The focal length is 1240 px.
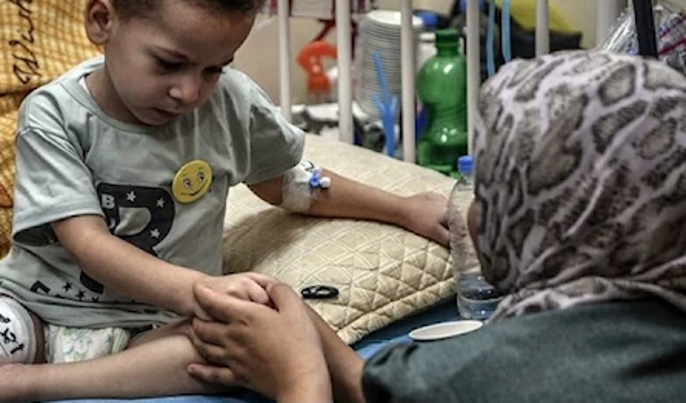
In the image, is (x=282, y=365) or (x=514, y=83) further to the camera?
(x=282, y=365)

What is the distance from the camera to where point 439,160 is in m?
2.22

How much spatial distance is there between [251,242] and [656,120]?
932 mm

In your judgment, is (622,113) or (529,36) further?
(529,36)

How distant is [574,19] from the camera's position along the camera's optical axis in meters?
2.41

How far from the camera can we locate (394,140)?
2.31 m

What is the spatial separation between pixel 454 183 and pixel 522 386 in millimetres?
990

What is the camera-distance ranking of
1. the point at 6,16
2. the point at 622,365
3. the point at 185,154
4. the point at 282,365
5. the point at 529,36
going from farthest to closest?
the point at 529,36, the point at 6,16, the point at 185,154, the point at 282,365, the point at 622,365

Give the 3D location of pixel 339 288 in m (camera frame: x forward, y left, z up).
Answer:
(1.59, 0.00, -0.11)

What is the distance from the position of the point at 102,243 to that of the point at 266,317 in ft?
0.71

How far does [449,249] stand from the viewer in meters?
1.70

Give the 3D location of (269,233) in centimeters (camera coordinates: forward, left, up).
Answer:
(172, 10, -4)

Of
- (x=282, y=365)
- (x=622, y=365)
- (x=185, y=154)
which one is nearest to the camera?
(x=622, y=365)

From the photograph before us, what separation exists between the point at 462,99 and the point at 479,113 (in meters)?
1.32

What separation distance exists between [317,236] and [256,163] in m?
0.15

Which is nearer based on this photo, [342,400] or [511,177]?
[511,177]

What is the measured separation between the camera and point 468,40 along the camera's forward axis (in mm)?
1864

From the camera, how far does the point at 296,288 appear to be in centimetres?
160

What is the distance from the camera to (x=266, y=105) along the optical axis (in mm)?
1570

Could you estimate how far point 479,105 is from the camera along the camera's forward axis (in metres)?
0.95

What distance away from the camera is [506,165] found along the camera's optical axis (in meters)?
0.89

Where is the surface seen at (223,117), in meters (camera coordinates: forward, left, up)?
(1.52, 0.15, 0.10)

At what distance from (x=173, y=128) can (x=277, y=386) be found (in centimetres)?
38
